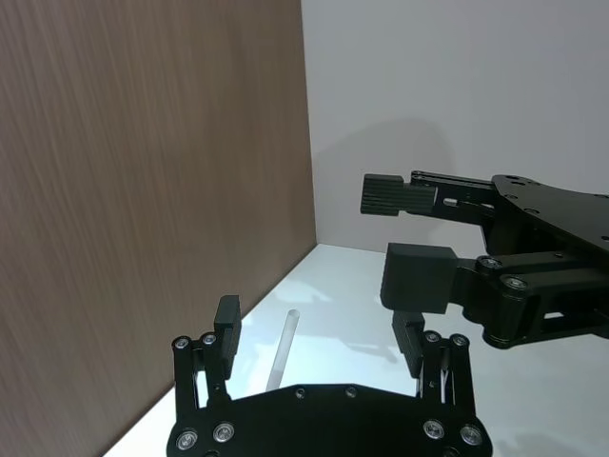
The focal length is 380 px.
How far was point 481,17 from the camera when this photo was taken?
512 mm

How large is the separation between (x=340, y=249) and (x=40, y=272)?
57.0 centimetres

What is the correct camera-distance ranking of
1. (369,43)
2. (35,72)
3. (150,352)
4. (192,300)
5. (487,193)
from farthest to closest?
(369,43) → (192,300) → (150,352) → (35,72) → (487,193)

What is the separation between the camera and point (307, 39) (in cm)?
62.4

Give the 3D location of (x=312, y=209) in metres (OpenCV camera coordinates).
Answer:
(0.019, -0.042, 0.770)

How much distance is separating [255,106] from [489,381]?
18.55 inches

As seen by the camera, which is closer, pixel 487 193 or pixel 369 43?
pixel 487 193

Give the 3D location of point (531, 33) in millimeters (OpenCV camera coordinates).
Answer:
(307, -264, 498)

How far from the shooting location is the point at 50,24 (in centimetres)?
28.5

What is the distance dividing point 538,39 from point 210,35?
43.0cm

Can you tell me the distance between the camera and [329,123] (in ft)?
2.223

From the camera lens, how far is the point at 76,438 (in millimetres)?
349

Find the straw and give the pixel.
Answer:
[283,347]

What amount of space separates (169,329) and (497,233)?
15.13 inches

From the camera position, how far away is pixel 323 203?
763mm

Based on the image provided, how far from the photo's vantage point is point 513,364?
468 millimetres

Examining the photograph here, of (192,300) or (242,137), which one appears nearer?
(192,300)

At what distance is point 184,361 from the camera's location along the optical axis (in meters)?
0.138
